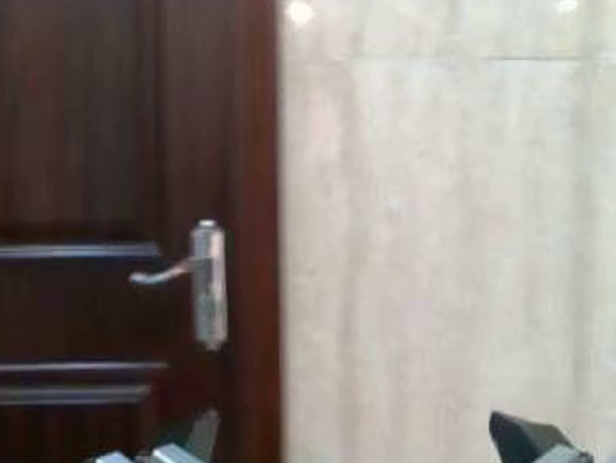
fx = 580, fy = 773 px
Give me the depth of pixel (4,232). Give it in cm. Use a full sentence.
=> In this image, the depth of pixel (4,232) is roughly 86.9 cm.
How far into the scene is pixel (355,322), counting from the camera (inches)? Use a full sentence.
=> In camera coordinates, pixel (355,322) has a depth of 30.4 in.
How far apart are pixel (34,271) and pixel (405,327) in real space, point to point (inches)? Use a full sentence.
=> Between pixel (34,271) and pixel (405,327), the distance is 21.8 in.
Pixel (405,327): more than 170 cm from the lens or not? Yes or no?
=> no
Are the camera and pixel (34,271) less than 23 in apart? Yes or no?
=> no
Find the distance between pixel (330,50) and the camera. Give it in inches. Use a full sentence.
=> The range from the camera to pixel (330,50) is 30.0 in.
